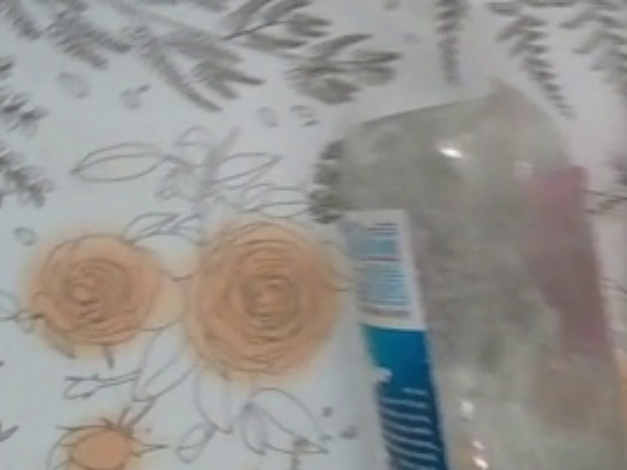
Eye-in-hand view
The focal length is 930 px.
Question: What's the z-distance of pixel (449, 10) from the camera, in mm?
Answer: Maybe 265 millimeters.

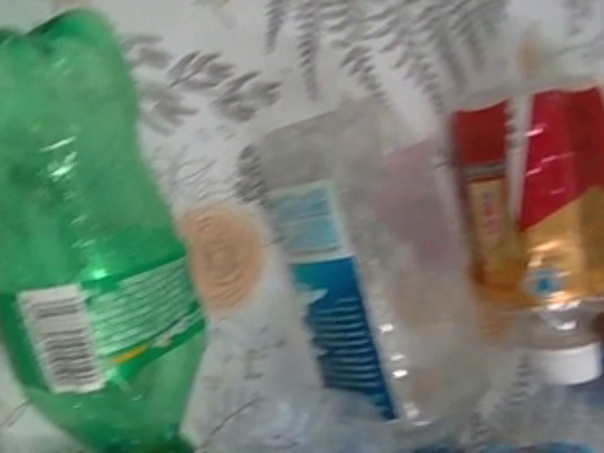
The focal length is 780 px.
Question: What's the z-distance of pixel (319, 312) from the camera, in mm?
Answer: Maybe 289 millimeters.

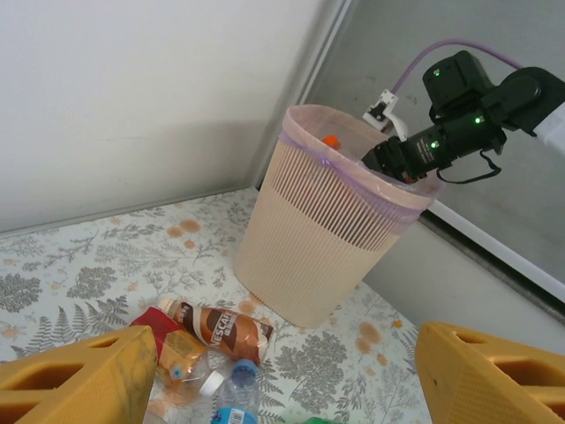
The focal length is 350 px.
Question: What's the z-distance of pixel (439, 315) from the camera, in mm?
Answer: Maybe 815 millimeters.

